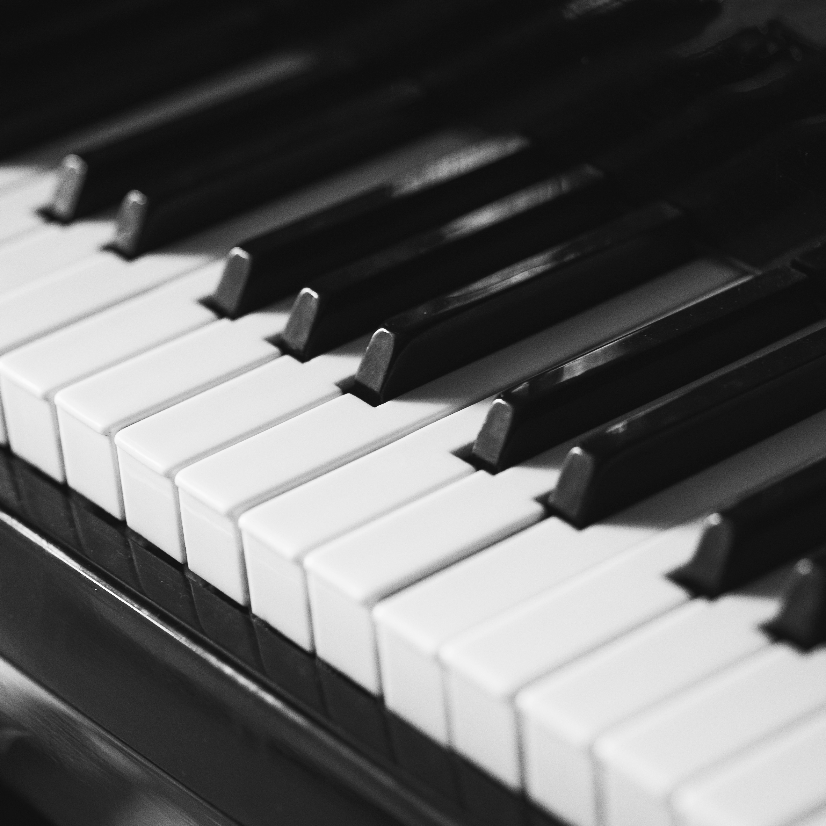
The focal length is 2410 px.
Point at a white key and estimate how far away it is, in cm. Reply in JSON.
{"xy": [393, 419], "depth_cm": 46.7}
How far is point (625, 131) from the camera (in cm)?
51.9
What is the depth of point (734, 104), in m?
0.49
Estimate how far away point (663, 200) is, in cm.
51.7
